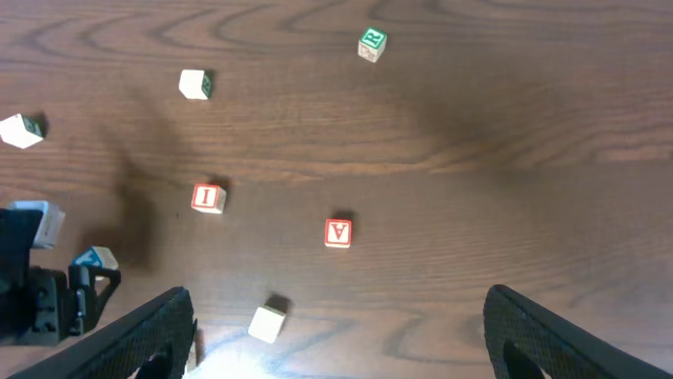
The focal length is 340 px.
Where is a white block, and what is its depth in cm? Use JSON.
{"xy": [269, 317], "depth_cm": 38.6}
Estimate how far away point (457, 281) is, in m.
0.419
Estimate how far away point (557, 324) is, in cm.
6.9
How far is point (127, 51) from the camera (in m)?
0.512
